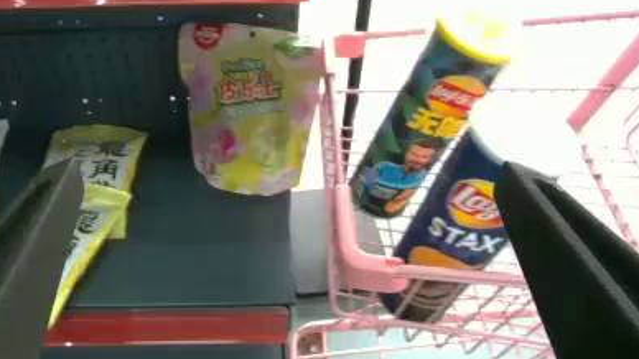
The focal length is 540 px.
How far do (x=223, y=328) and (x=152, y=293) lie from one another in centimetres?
8.9

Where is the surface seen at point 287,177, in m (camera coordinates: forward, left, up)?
(0.688, 0.043, 0.002)

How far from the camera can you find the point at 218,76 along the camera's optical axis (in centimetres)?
63.3

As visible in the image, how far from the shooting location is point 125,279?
59.8cm

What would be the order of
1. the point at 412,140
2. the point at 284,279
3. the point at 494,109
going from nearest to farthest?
the point at 494,109, the point at 412,140, the point at 284,279

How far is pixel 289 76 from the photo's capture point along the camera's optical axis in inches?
24.76

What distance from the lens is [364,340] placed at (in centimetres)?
114.5

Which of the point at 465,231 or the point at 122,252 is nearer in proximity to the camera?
the point at 465,231

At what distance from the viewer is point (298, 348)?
985 mm

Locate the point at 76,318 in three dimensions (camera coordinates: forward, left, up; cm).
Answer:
(56.6, 26.9, -15.5)

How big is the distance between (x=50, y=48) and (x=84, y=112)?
0.11 metres

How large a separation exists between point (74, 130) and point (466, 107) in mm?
536

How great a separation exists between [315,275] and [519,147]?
877mm

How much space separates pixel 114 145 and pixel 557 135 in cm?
55.1

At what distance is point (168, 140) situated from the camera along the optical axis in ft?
2.46

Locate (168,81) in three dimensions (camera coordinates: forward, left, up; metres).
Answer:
(0.702, 0.201, 0.130)

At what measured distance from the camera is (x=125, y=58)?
2.203ft

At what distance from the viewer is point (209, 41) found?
621 mm

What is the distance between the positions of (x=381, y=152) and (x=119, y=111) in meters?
0.40

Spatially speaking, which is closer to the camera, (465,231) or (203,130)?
(465,231)

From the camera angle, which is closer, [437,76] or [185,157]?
[437,76]

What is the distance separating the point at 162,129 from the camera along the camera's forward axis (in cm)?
75.7

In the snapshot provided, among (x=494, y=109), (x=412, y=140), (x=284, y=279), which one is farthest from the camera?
(x=284, y=279)
